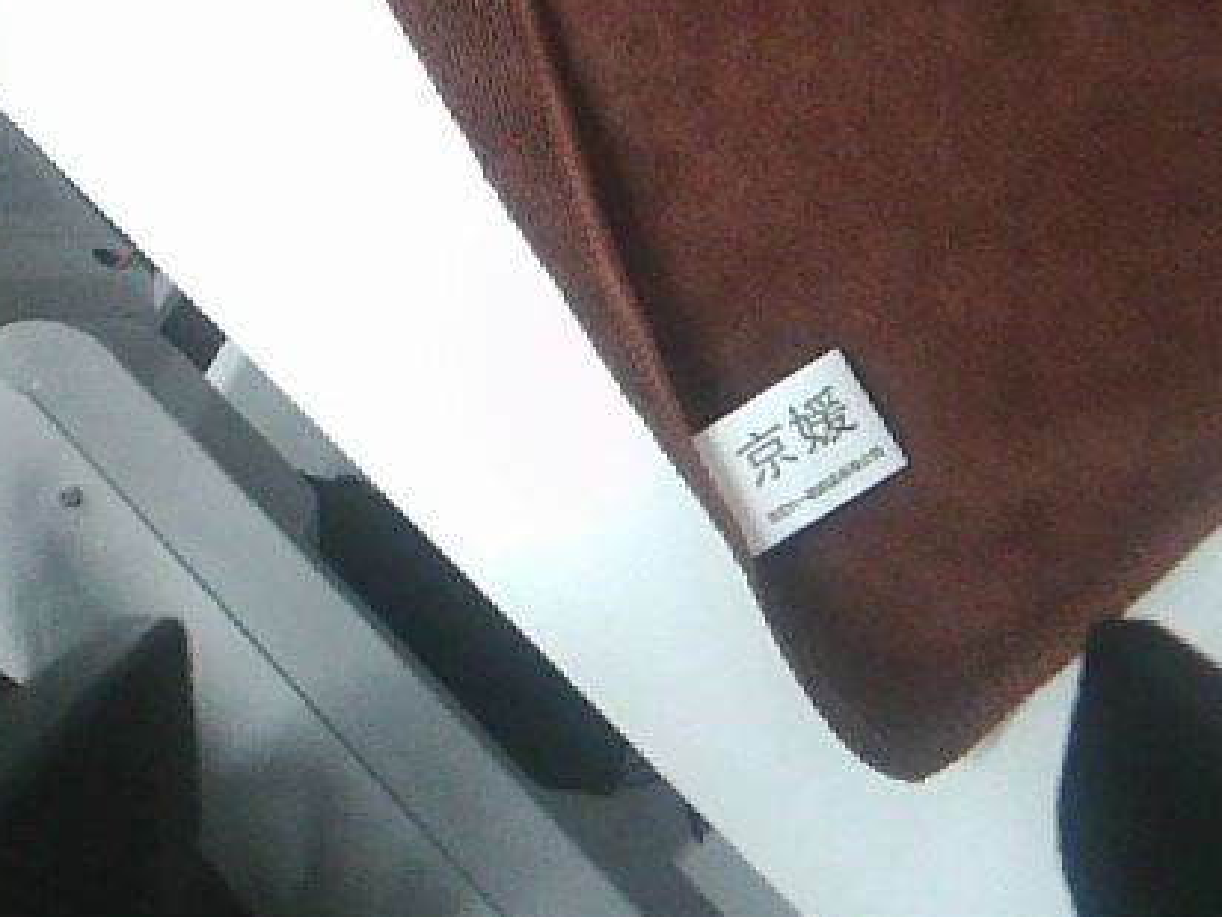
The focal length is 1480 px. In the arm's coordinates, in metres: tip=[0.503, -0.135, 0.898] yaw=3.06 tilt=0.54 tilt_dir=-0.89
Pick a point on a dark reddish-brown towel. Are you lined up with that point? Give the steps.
Dark reddish-brown towel: pixel (1081, 51)
Where the gripper would land: (933, 535)
Error right in the image ≈ 0.025 m
Error up in the image ≈ 0.079 m
Image right, in the arm's axes = (cos(yaw), sin(yaw)) = (cos(3.06), sin(3.06)) = (-0.997, 0.082)
Image up, in the arm's axes = (-sin(yaw), cos(yaw)) = (-0.082, -0.997)
Move = error right × image right + error up × image up = 0.025 × (-0.997, 0.082) + 0.079 × (-0.082, -0.997) = (-0.031, -0.077) m
Target = tip + move = (0.503, -0.135) + (-0.031, -0.077) = (0.472, -0.212) m
Distance to move = √((-0.031)² + (-0.077)²) = 0.083 m
Lined up (within 0.02 m)? 0.083 ≥ 0.02, so no
